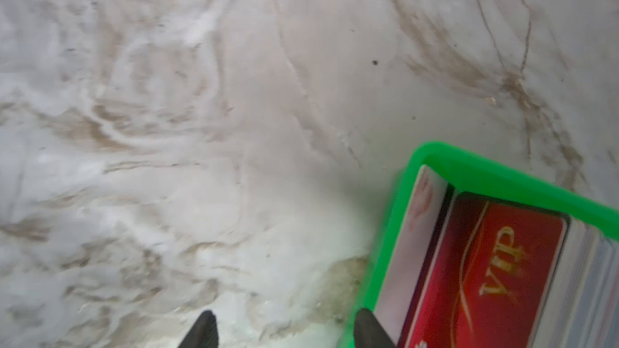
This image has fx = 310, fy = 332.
From the lens, the red vip card seen at (494,297) is about 0.123 meters away.
Measured left/right from the fingertips, the red vip card seen at (494,297) sits 0.085 meters to the right.
The lateral correction needed for the bright-green plastic tray seen at (518,186) is to the right.
In the end effector frame, the vertical misalignment between the approach axis and the bright-green plastic tray seen at (518,186) is 0.021 meters up.
Along the camera's viewing axis, the bright-green plastic tray seen at (518,186) is 0.123 meters out.
